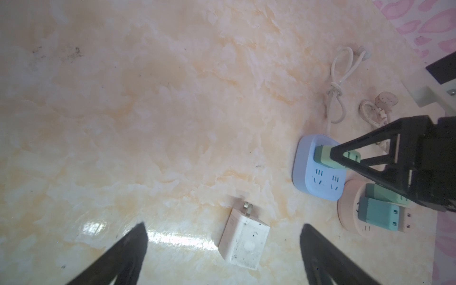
1. Tell me the horizontal and vertical moves to align the end effector with the white plug seen at (244,239). No need to be exact.
3 centimeters right and 11 centimeters down should do it.
2. How far in front of the tool tip does the white plug seen at (244,239) sit along the approach axis, ignoring sideways offset? No need to be exact.
Close to 7 centimeters.
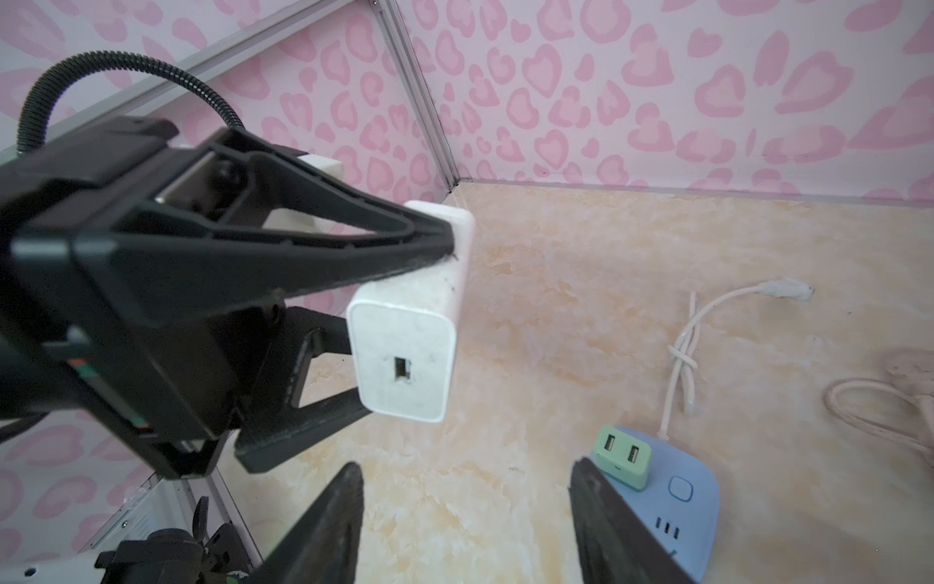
3. Tell me the horizontal and vertical moves to align the end effector with the blue power strip seen at (692,510). No need to be exact.
18 centimeters right and 17 centimeters down should do it.
4. How far in front of the tool tip does the blue power strip seen at (692,510) sit along the approach axis, ignoring sideways offset? No need to be exact.
Close to 9 centimeters.
